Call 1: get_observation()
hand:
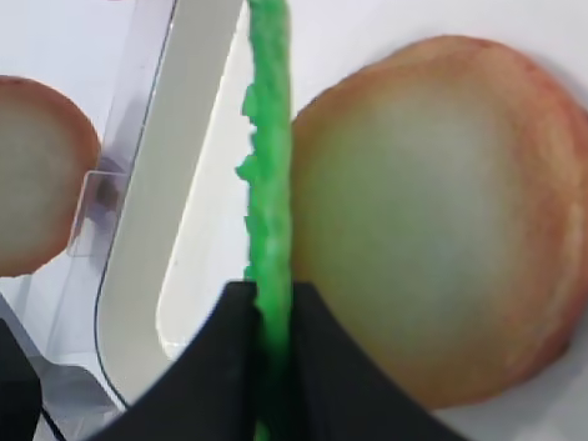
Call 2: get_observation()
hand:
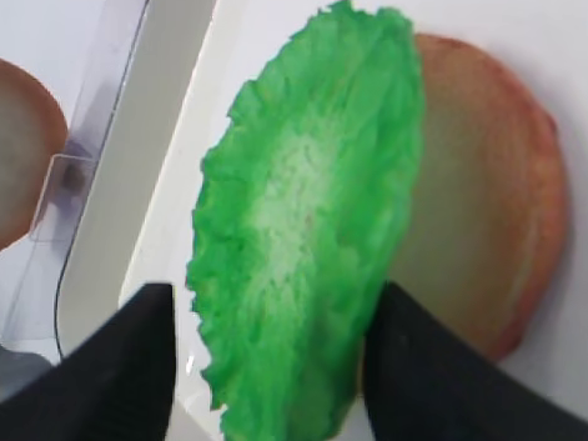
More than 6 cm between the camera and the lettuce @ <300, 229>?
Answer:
yes
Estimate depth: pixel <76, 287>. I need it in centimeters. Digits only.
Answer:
25.1
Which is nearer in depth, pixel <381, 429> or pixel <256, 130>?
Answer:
pixel <381, 429>
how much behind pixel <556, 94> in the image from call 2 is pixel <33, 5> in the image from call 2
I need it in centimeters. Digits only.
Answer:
19.6
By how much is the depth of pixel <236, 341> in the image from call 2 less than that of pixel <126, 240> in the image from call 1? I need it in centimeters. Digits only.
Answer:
11.8
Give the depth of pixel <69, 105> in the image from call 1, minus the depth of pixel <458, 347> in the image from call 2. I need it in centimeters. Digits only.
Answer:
17.6
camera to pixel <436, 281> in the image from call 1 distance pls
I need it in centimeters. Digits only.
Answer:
15.2
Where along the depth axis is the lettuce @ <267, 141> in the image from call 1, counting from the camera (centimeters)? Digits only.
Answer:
11.8
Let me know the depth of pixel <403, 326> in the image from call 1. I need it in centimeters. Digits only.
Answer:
15.8
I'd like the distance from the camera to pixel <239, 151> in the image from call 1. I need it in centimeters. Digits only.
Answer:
23.4
